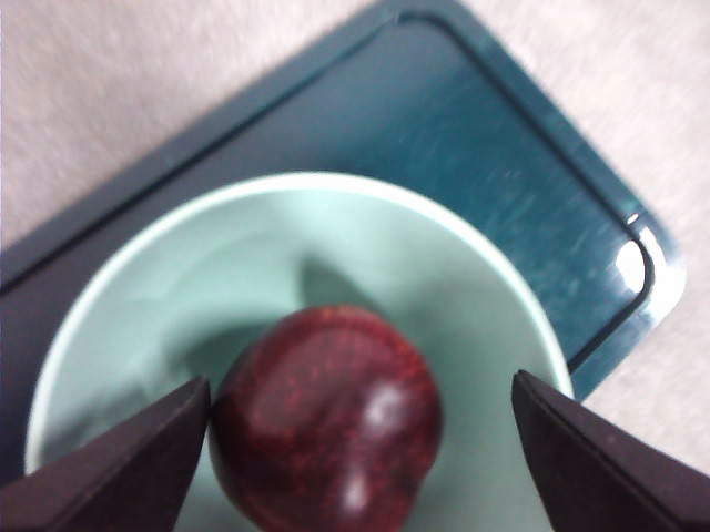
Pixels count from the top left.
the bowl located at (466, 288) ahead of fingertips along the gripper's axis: 2 cm
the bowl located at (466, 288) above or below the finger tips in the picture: above
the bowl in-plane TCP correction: 3 cm right, then 2 cm up
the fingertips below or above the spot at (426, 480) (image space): above
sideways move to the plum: 1 cm left
